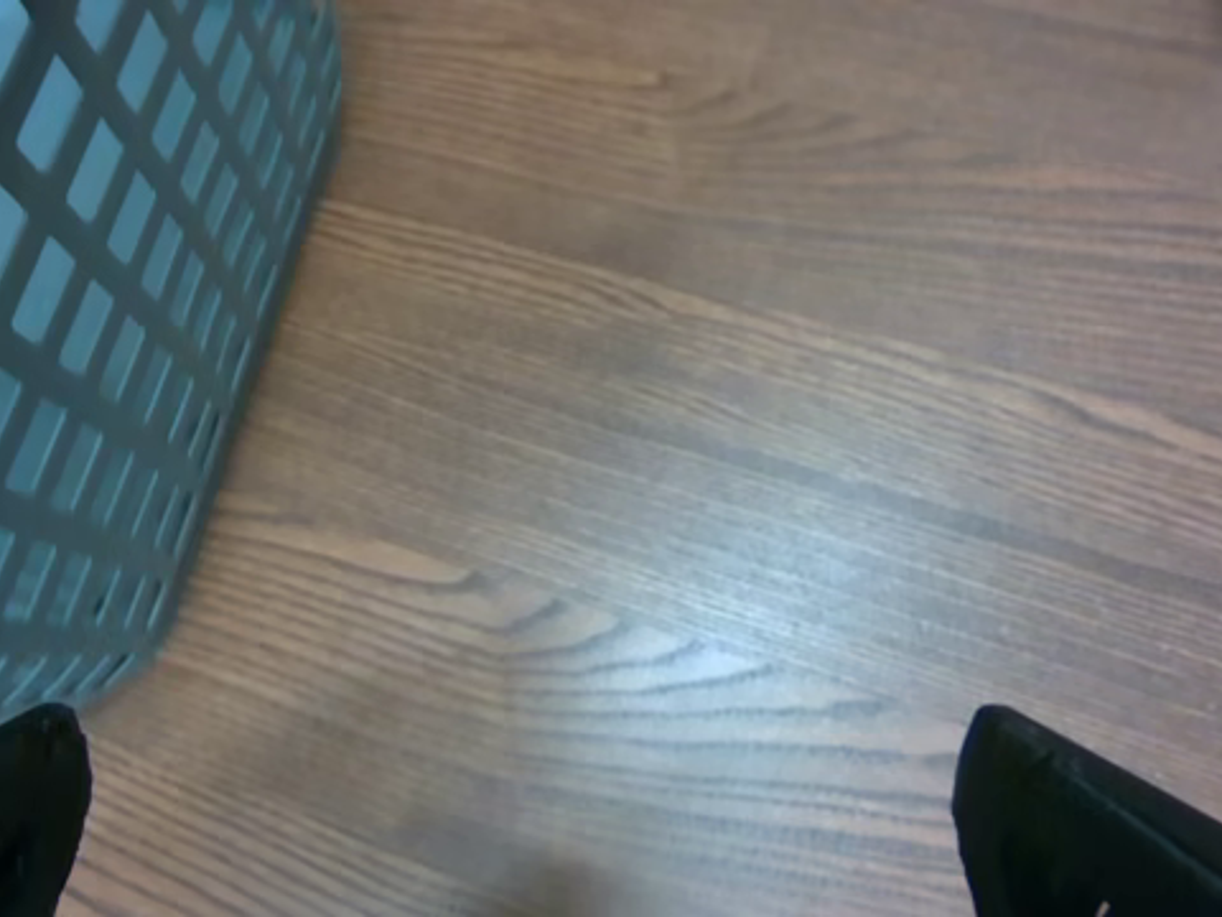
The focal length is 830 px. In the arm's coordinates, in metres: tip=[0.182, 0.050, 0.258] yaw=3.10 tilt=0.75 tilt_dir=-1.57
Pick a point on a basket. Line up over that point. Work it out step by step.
Basket: at (3, 182)
Spot straight below the gripper: (530, 724)
Error right in the picture ≈ -0.115 m
Error up in the picture ≈ 0.117 m
Picture right, in the arm's axes = (cos(yaw), sin(yaw)) = (cos(3.10), sin(3.10)) = (-0.999, 0.042)
Picture up, in the arm's axes = (-sin(yaw), cos(yaw)) = (-0.042, -0.999)
Move = error right × picture right + error up × picture up = -0.115 × (-0.999, 0.042) + 0.117 × (-0.042, -0.999) = (0.110, -0.122) m
New position = tip + move = (0.182, 0.050) + (0.110, -0.122) = (0.292, -0.072) m
Distance to move = √(0.110² + (-0.122)²) = 0.164 m
Lined up to begin with (within 0.02 m)? 0.164 ≥ 0.02, so no
